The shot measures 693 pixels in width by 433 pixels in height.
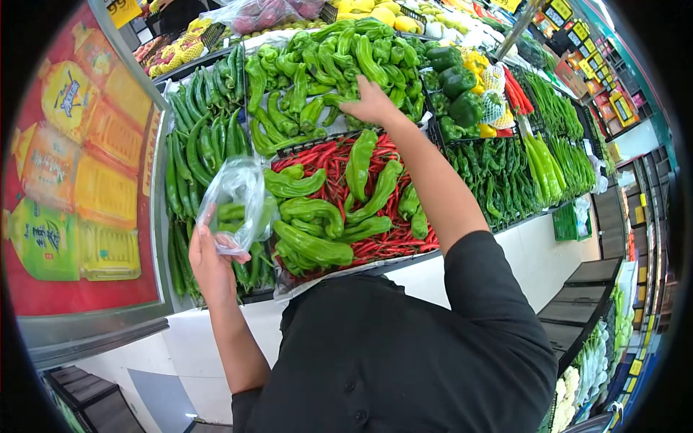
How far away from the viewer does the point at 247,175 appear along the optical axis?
33.5cm

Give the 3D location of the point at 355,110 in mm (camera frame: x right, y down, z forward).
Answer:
(22, -216, 389)

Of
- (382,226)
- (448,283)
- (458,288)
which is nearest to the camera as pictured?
(458,288)

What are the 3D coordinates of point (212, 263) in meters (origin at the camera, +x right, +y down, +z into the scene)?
(-0.181, 0.056, 0.265)

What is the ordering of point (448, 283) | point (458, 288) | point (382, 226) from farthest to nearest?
point (382, 226) → point (448, 283) → point (458, 288)

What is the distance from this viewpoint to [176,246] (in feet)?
1.44

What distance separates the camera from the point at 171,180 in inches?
15.88

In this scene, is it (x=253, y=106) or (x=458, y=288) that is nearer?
(x=458, y=288)

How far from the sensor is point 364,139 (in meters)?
0.46

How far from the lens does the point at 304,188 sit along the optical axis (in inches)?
18.46

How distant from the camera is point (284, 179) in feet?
1.48

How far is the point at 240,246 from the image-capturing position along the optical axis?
0.29 metres

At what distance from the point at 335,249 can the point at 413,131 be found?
0.28m

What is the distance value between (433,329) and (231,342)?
0.952 feet

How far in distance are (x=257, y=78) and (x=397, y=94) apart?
398mm

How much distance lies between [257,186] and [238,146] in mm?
224

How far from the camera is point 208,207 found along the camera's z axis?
28.7 cm

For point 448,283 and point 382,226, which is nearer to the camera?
point 448,283

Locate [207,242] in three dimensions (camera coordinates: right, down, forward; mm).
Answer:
(-192, 28, 271)

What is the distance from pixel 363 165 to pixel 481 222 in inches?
10.16

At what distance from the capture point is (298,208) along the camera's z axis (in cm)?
46.1

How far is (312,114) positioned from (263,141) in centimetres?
14.9
